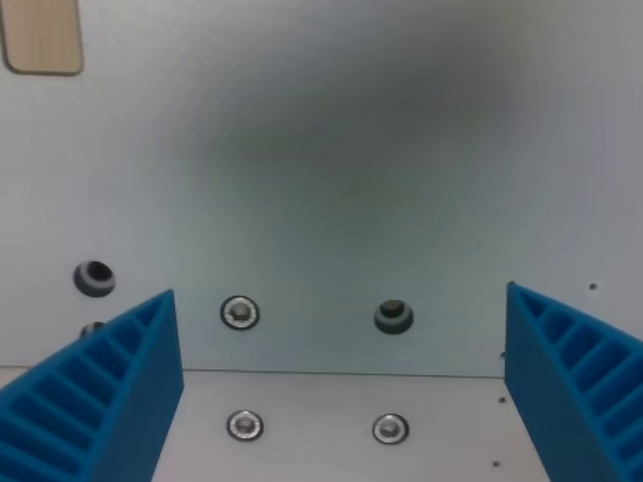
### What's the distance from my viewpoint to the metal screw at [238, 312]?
Around 37.6 centimetres.

